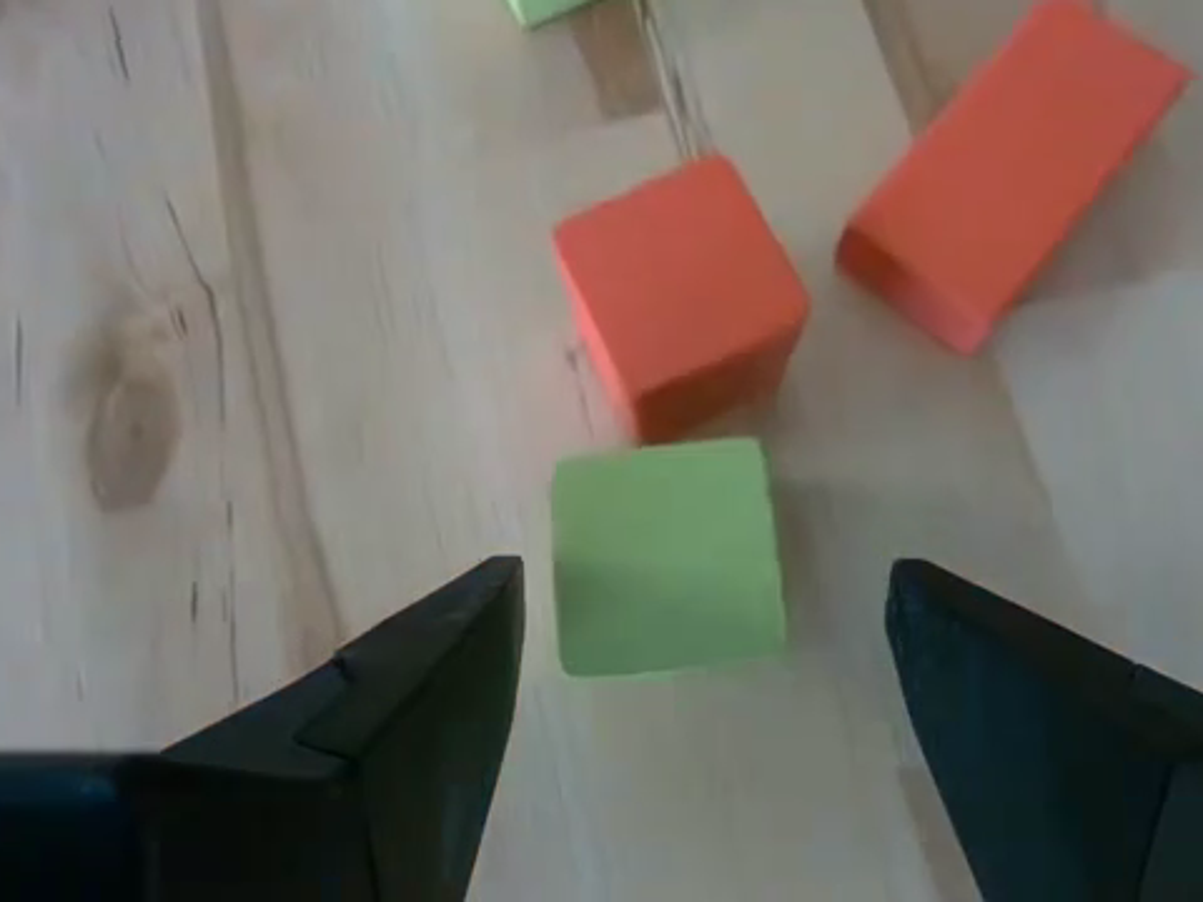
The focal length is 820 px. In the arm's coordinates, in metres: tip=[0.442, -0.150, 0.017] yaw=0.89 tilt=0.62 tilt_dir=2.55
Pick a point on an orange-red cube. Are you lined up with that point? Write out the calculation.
Orange-red cube: at (685, 291)
Spot straight below the gripper: (721, 600)
Offset right in the image: about -0.003 m
Offset up in the image: about 0.042 m
Image right, in the arm's axes = (cos(yaw), sin(yaw)) = (cos(0.89), sin(0.89)) = (0.629, 0.777)
Image up, in the arm's axes = (-sin(yaw), cos(yaw)) = (-0.777, 0.629)
Move = offset right * image right + offset up * image up = -0.003 * (0.629, 0.777) + 0.042 * (-0.777, 0.629) = (-0.035, 0.024) m
Goal = tip + move = (0.442, -0.150) + (-0.035, 0.024) = (0.407, -0.126) m
Distance to move = sqrt((-0.035)^2 + 0.024^2) = 0.042 m
Lined up (within 0.02 m)? 0.042 >= 0.02, so no
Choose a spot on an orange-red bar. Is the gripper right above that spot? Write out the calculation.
Orange-red bar: at (1011, 166)
Spot straight below the gripper: (721, 600)
Offset right in the image: about 0.050 m
Offset up in the image: about 0.070 m
Image right, in the arm's axes = (cos(yaw), sin(yaw)) = (cos(0.89), sin(0.89)) = (0.629, 0.777)
Image up, in the arm's axes = (-sin(yaw), cos(yaw)) = (-0.777, 0.629)
Move = offset right * image right + offset up * image up = 0.050 * (0.629, 0.777) + 0.070 * (-0.777, 0.629) = (-0.023, 0.083) m
Goal = tip + move = (0.442, -0.150) + (-0.023, 0.083) = (0.419, -0.067) m
Distance to move = sqrt((-0.023)^2 + 0.083^2) = 0.086 m
Lined up (within 0.02 m)? 0.086 >= 0.02, so no
